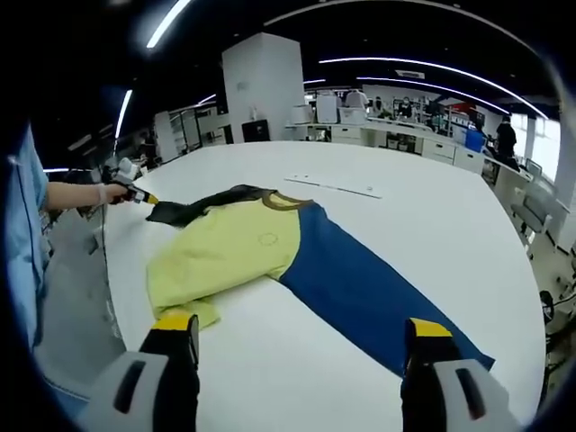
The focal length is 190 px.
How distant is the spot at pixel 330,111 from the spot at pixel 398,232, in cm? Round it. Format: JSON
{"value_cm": 232}

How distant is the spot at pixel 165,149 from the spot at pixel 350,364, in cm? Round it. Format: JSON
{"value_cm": 637}

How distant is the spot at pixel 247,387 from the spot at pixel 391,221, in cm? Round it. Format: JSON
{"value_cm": 36}

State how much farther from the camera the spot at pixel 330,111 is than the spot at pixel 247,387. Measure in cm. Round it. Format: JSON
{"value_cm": 190}

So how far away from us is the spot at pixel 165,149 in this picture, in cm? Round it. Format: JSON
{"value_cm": 430}

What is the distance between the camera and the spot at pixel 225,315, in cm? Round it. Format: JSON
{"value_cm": 21}

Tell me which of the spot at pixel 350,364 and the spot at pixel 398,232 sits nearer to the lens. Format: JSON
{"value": "spot at pixel 350,364"}

